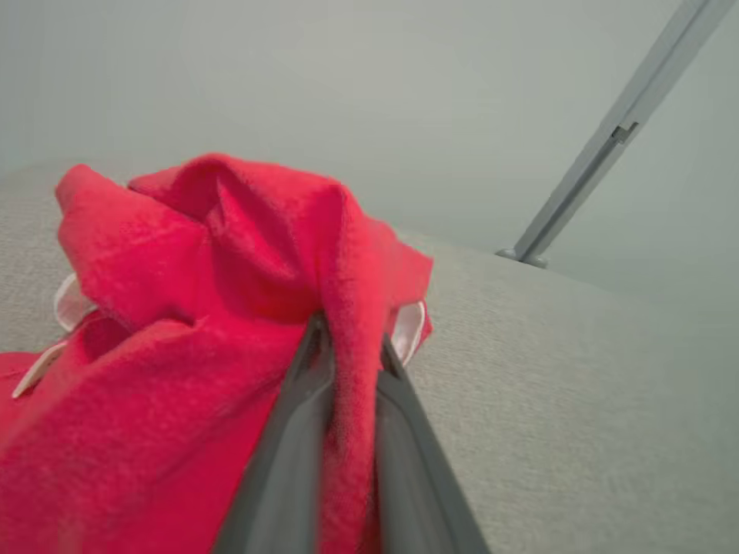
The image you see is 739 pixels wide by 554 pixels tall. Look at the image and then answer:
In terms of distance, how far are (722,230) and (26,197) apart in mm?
1037

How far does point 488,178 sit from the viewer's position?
66.1cm

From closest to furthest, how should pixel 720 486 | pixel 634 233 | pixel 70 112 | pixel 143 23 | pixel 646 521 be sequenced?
1. pixel 646 521
2. pixel 720 486
3. pixel 143 23
4. pixel 70 112
5. pixel 634 233

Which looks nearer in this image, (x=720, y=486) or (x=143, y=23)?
(x=720, y=486)

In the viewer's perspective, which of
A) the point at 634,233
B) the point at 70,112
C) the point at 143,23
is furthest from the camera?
the point at 634,233

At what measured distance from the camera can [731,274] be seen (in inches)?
31.18

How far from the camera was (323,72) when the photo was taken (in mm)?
559

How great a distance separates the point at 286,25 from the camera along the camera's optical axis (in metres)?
0.522

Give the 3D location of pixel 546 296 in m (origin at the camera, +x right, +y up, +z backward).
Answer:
(0.167, -0.019, -0.363)

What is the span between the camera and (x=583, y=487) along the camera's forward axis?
205 millimetres

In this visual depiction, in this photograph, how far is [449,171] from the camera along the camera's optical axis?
0.652 m

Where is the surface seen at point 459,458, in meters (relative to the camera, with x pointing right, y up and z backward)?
(0.047, -0.096, -0.196)

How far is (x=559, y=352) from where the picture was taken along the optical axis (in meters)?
0.295

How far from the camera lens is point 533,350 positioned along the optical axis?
286 mm

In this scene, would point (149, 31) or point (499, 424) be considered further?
point (149, 31)

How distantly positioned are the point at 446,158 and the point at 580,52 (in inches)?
8.99

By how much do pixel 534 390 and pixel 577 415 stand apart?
0.031 metres

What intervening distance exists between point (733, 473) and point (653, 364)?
0.317 feet

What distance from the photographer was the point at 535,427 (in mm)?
228

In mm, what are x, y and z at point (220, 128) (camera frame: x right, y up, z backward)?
(-239, 239, -603)

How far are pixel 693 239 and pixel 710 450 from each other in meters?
0.646

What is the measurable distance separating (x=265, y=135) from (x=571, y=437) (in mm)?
581

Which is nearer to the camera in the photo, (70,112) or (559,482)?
(559,482)
